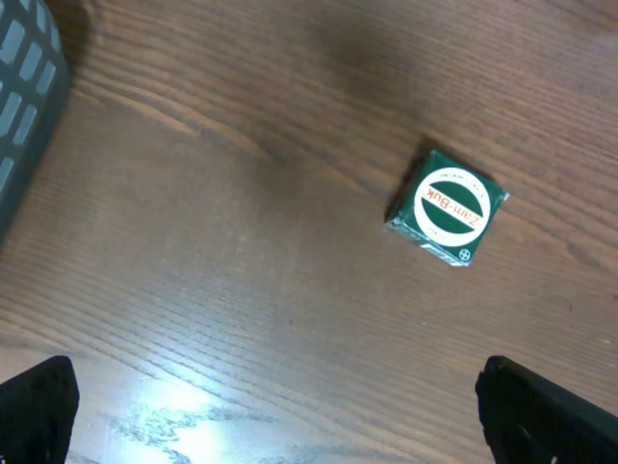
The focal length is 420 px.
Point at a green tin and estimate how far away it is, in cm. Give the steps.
Location: (443, 214)
Opposite edges: (424, 248), (470, 170)
Size in the image = √((470 - 424)² + (248 - 170)²) = 91 px
Physical size ≈ 6.4 cm
Depth = focal length · physical size / size in the image = 420 · 6.4 / 91 = 29.5 cm
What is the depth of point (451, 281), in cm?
31.9
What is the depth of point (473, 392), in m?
0.31
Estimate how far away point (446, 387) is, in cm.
31.3
